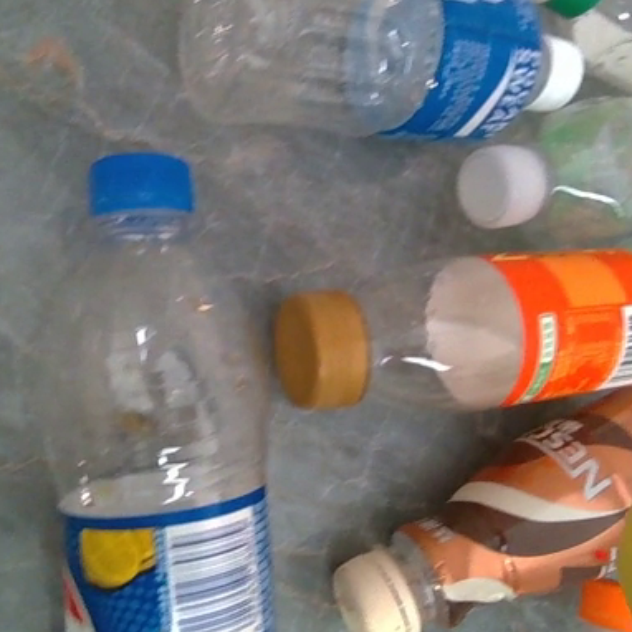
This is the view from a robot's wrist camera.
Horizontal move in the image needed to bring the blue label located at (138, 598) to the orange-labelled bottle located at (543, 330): right.
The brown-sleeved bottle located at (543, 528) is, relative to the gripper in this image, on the right.
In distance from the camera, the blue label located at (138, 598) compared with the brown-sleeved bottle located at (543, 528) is closer.
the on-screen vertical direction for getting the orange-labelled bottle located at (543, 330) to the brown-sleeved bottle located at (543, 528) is down
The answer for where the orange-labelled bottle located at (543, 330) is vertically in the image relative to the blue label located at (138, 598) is up.
